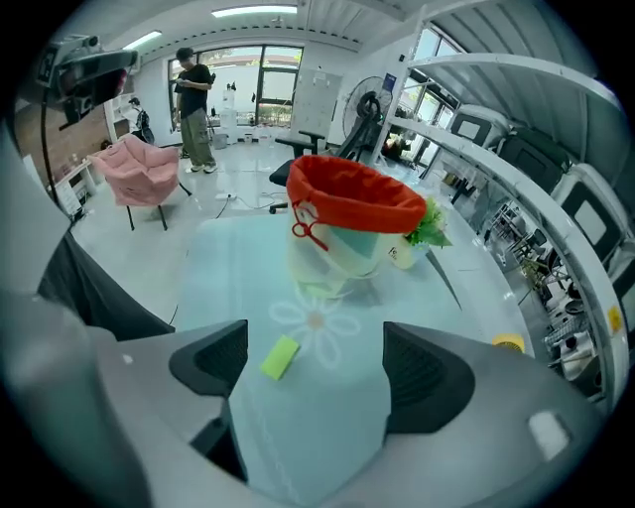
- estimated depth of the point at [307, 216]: 14.9 centimeters
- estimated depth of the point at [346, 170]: 24.8 centimeters
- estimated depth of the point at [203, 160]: 174.9 centimeters
